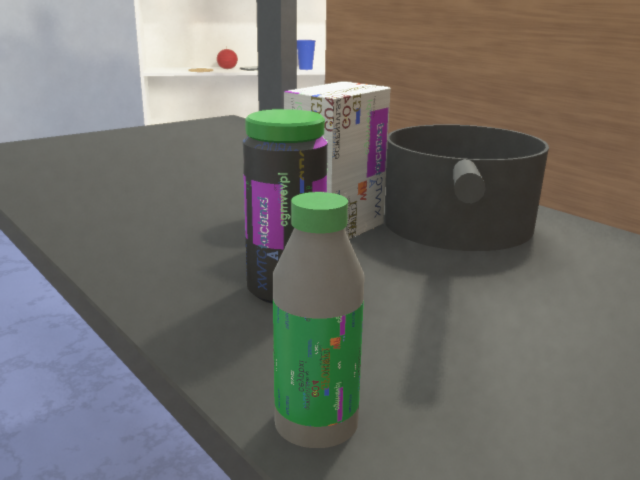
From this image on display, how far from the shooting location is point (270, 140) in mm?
487

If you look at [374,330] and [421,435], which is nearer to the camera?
[421,435]

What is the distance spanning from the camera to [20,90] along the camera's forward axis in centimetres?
347.2

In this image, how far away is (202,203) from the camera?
30.88 inches

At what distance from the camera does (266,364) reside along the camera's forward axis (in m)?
0.45

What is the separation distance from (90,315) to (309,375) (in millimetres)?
270

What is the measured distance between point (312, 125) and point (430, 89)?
0.78 metres

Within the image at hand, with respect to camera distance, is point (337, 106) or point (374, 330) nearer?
point (374, 330)

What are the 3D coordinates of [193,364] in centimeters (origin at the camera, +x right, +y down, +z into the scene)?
(-8.8, 8.7, 45.3)

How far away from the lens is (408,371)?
0.45 metres

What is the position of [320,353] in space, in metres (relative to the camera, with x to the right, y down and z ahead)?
(0.000, 0.061, 0.350)

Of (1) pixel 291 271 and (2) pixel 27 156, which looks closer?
(1) pixel 291 271

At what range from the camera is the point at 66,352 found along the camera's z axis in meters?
1.75

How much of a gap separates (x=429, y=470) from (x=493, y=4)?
0.91 metres

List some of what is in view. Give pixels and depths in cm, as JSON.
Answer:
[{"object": "jar", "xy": [272, 182], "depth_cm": 49.5}]

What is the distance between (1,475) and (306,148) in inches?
46.28

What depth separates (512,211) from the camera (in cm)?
64.7

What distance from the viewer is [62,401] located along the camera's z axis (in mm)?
1549
